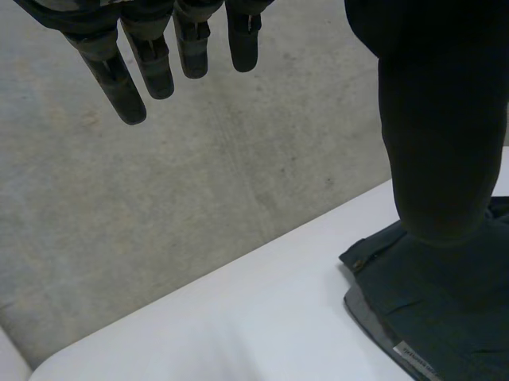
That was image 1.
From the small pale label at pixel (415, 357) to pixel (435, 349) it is 0.023 meters.
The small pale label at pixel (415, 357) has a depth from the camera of 0.341 meters.
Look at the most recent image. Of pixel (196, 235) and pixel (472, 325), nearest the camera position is pixel (472, 325).
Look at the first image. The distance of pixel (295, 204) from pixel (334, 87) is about 0.312 meters.
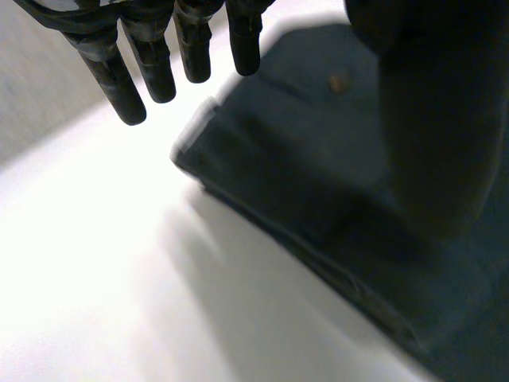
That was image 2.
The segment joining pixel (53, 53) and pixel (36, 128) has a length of 0.141 meters.
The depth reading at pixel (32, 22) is 0.519 meters.
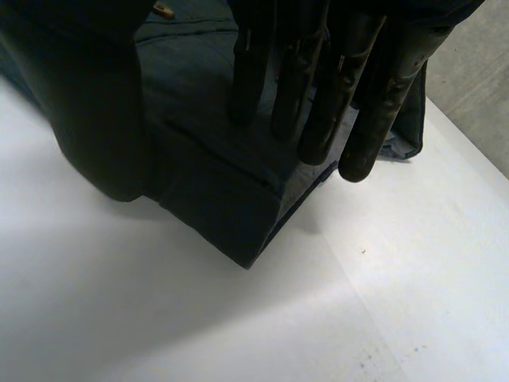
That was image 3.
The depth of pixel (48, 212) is 0.100 meters.
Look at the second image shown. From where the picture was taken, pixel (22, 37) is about 0.519 meters away.
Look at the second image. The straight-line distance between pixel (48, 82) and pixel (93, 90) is 0.073 meters.
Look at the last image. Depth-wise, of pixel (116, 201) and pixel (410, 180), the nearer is pixel (116, 201).
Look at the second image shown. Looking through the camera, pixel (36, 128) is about 0.580 meters away.
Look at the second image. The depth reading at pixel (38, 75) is 0.551 meters.
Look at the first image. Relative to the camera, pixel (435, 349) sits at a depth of 0.336 meters.
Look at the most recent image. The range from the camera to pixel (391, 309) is 0.149 meters.
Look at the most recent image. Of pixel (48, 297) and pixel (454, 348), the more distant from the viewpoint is pixel (454, 348).
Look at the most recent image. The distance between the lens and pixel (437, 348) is 0.149 meters.
